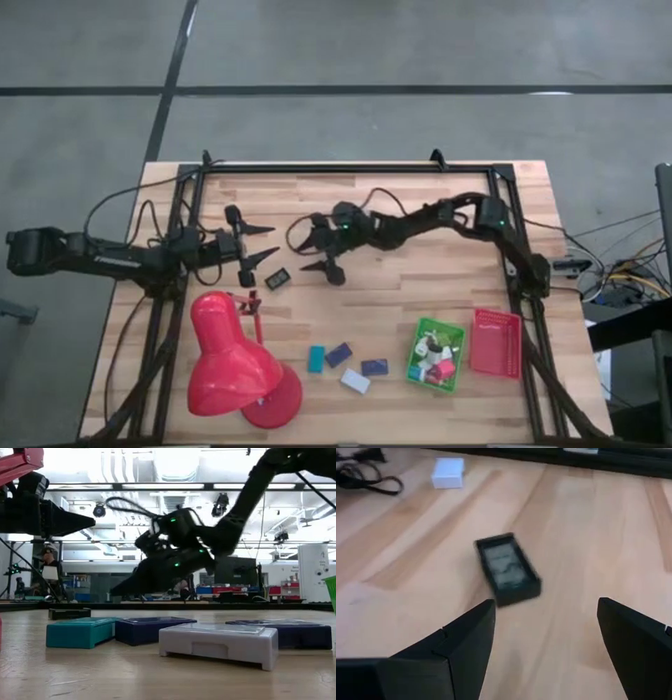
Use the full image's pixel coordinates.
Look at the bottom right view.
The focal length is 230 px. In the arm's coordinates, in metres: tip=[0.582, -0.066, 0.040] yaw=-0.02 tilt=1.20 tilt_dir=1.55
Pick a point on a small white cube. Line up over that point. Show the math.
Small white cube: pixel (448, 472)
Going straight down, the gripper lands at: (548, 655)
Gap right in the picture ≈ -0.114 m
Gap up in the picture ≈ 0.225 m
Picture right, in the arm's axes = (cos(yaw), sin(yaw)) = (cos(-0.02), sin(-0.02)) = (1.000, -0.020)
Picture up, in the arm's axes = (-sin(yaw), cos(yaw)) = (0.020, 1.000)
Move = gap right × picture right + gap up × picture up = -0.114 × (1.000, -0.020) + 0.225 × (0.020, 1.000) = (-0.110, 0.227) m
New position = tip + move = (0.582, -0.066) + (-0.110, 0.227) = (0.472, 0.161) m
Length of the move = √((-0.110)² + 0.227²) = 0.252 m
Lined up to begin with (within 0.02 m)? 0.252 ≥ 0.02, so no
